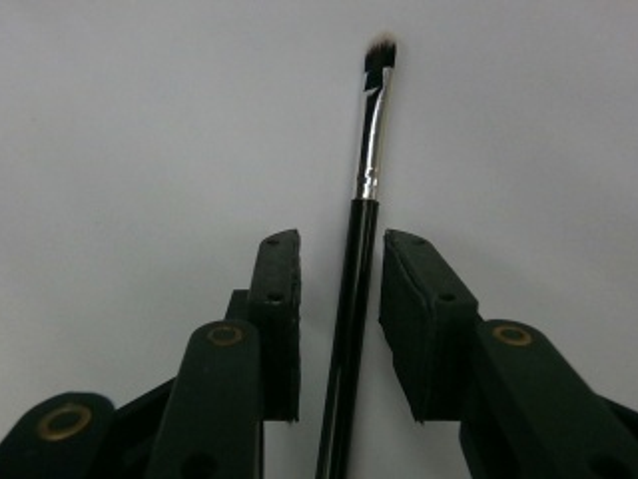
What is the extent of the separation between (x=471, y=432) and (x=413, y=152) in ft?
0.259

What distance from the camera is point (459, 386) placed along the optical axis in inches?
2.91

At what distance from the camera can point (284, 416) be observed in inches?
3.10

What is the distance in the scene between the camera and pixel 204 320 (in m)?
0.117

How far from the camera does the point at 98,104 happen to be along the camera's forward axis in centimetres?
13.1

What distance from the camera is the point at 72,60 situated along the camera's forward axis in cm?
13.4

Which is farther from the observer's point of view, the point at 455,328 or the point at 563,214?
the point at 563,214

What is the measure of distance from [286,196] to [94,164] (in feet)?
0.192

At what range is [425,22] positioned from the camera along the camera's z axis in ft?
0.442

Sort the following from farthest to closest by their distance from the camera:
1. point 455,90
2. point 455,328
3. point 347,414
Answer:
point 455,90, point 347,414, point 455,328

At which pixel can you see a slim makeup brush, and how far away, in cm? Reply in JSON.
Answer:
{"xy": [359, 278], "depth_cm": 9.8}

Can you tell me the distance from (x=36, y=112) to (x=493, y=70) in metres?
0.140

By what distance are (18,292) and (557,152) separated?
15.8 cm

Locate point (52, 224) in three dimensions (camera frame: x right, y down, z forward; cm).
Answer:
(-7.8, -0.4, 12.3)

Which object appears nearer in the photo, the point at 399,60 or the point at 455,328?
the point at 455,328

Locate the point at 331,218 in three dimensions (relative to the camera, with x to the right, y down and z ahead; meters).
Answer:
(0.004, -0.006, 0.122)

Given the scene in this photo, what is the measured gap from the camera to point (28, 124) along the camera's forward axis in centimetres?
13.0

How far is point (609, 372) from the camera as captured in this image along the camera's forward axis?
0.112 m
